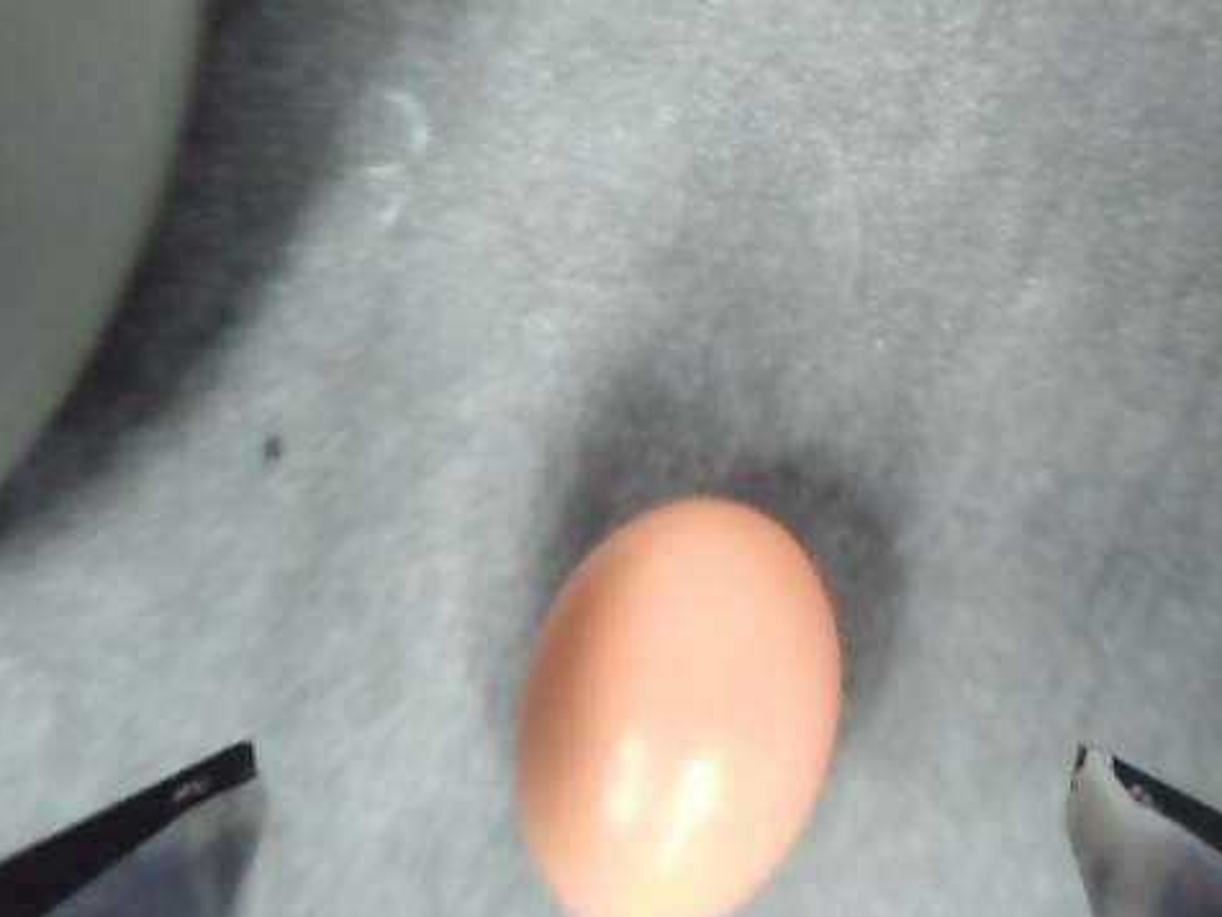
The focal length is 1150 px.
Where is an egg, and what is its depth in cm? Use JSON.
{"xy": [679, 717], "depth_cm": 14.8}
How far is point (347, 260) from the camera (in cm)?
19.3
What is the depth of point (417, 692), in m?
0.19
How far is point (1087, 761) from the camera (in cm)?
13.0
